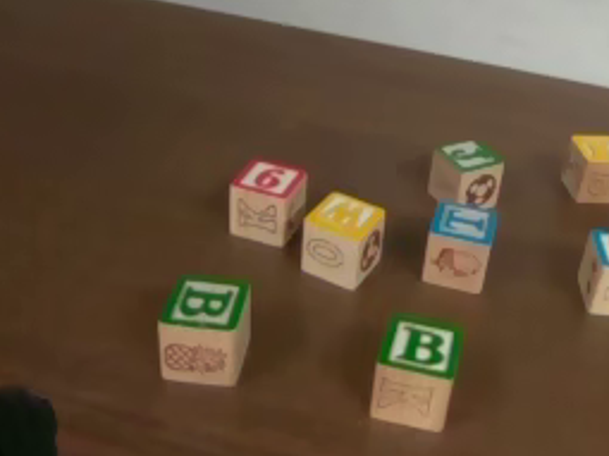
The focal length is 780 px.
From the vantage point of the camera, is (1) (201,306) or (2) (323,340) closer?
(1) (201,306)

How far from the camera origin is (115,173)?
0.450 meters

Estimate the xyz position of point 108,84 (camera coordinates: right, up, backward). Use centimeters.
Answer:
(-12.8, 9.6, -53.8)

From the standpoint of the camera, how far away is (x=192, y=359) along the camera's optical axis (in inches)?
12.59

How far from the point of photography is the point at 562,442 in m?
0.303

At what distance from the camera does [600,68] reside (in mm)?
576

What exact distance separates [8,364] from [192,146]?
0.181 m

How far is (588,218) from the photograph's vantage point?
0.430m

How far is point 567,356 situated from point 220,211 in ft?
0.631

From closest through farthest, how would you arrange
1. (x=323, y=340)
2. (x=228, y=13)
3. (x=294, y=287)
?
(x=323, y=340), (x=294, y=287), (x=228, y=13)

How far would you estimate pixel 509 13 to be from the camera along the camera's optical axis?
577 mm

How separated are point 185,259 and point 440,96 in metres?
0.245

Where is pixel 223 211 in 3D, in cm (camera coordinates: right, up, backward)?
(-4.1, 1.0, -42.3)

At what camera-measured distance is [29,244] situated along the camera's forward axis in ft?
1.300

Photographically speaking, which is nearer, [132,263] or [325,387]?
[325,387]

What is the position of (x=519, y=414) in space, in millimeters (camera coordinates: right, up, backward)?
(88, -76, -315)

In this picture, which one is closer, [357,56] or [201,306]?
[201,306]

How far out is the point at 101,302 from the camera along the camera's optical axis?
364 millimetres

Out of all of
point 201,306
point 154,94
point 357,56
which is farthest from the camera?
point 357,56

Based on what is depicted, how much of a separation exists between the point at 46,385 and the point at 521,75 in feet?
1.365

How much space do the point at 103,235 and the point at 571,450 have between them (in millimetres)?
241

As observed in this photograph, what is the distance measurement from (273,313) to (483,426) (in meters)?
0.106

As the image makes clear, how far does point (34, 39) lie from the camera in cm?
58.9
